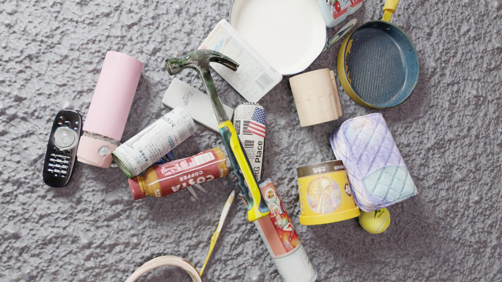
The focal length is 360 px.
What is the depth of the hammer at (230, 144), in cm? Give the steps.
Edges: (183, 56), (268, 213)
Physical span across the line of sight ≈ 32.5 cm
Span in the image = sqrt((268 - 183)^2 + (213 - 56)^2) = 179 px
Depth = focal length * physical span / span in the image = 360 * 32.5 / 179 = 65.4 cm
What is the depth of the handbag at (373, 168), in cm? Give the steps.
Edges: (351, 118), (390, 205)
Physical span across the line of sight ≈ 20.0 cm
Span in the image = sqrt((390 - 351)^2 + (205 - 118)^2) = 95 px
Depth = focal length * physical span / span in the image = 360 * 20.0 / 95 = 75.8 cm
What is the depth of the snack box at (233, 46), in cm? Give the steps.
Edges: (209, 33), (268, 92)
Physical span across the line of sight ≈ 16.1 cm
Span in the image = sqrt((268 - 209)^2 + (92 - 33)^2) = 83 px
Depth = focal length * physical span / span in the image = 360 * 16.1 / 83 = 69.8 cm
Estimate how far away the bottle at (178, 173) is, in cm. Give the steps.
Edges: (130, 189), (226, 158)
Physical span across the line of sight ≈ 18.4 cm
Span in the image = sqrt((226 - 130)^2 + (189 - 158)^2) = 101 px
Depth = focal length * physical span / span in the image = 360 * 18.4 / 101 = 65.6 cm
